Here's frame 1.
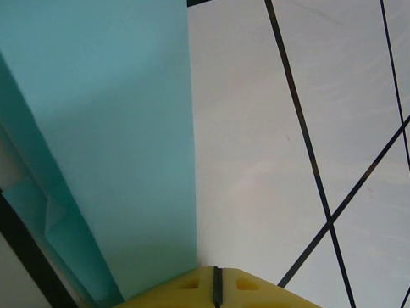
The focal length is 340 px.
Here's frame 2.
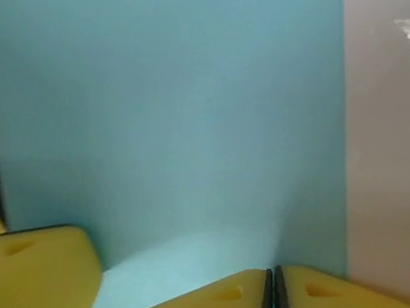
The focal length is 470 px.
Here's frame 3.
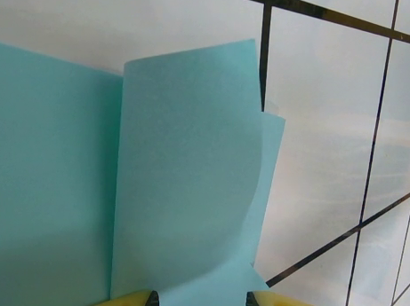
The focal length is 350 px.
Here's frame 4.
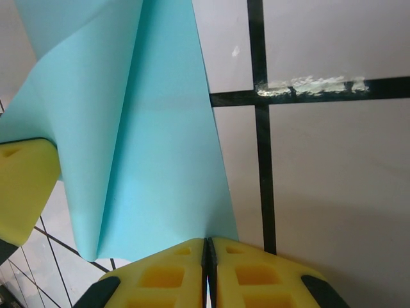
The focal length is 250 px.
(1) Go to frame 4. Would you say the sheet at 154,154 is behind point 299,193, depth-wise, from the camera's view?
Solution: yes
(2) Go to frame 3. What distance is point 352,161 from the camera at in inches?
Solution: 7
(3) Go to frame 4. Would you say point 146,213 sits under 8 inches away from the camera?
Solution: yes
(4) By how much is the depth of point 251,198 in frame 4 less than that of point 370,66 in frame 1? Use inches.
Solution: 4
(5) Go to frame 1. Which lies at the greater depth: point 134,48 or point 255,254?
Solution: point 255,254
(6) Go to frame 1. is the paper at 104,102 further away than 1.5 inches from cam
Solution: yes
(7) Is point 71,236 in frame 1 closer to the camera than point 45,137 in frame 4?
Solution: yes
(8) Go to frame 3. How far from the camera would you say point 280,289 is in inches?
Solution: 6
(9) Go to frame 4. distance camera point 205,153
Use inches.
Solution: 3
